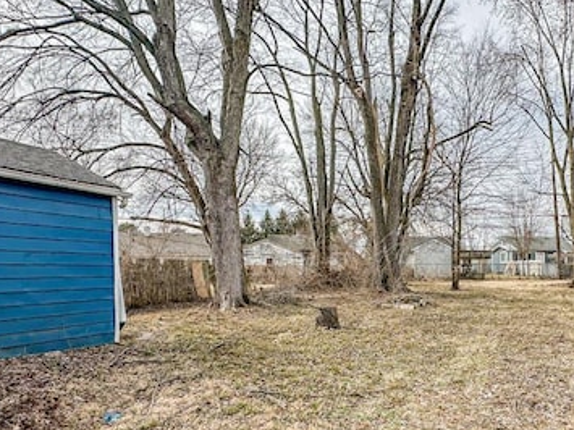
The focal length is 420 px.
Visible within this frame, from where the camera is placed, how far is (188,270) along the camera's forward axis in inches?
514

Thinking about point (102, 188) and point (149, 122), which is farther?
point (149, 122)

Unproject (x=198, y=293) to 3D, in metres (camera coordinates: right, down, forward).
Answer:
(-2.47, 2.41, 12.94)

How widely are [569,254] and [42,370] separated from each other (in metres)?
32.5

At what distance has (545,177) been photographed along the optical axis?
1853 cm

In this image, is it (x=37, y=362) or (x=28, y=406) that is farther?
(x=37, y=362)

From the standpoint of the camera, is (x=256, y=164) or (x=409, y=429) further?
(x=256, y=164)

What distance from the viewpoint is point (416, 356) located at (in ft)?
16.0

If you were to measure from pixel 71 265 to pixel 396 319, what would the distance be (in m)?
5.34

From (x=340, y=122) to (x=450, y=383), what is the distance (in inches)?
558

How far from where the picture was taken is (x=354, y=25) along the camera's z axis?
40.9ft

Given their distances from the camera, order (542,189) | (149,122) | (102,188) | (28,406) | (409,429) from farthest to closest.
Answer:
(542,189), (149,122), (102,188), (28,406), (409,429)

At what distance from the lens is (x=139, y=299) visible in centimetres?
1175

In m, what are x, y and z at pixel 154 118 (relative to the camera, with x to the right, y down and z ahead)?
(-3.18, -2.31, 12.17)

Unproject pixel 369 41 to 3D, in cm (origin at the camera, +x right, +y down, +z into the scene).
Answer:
(267, -515, 1346)

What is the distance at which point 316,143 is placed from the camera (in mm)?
16311

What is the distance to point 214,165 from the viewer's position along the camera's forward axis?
891cm

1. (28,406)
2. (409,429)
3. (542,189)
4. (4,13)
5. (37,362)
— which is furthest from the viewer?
(542,189)

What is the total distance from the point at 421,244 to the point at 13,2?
2738 cm

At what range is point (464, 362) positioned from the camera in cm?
441

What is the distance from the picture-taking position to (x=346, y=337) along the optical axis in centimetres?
620

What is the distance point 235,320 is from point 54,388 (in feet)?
13.4

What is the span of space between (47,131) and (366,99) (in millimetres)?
7096
